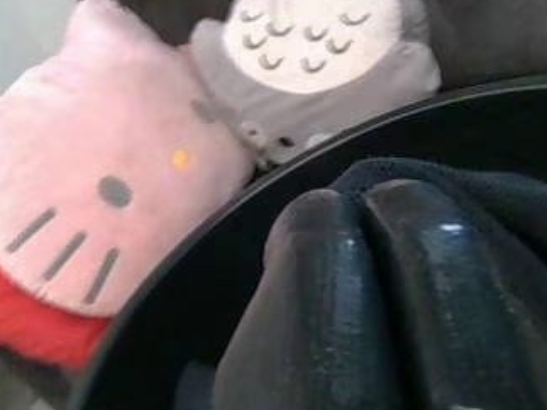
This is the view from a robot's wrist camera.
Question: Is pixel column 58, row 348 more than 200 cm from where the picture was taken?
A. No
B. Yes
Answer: A

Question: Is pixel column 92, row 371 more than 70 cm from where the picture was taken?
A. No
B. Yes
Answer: A

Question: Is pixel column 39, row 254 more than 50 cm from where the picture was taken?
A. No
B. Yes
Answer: B

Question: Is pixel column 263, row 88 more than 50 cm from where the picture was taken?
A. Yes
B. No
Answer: A

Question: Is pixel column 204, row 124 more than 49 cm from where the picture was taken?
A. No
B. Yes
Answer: B

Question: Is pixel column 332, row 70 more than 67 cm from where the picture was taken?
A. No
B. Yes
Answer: B

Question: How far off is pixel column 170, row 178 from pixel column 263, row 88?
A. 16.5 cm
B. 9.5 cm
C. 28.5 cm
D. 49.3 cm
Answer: A

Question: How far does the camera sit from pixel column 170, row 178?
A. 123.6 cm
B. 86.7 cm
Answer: B

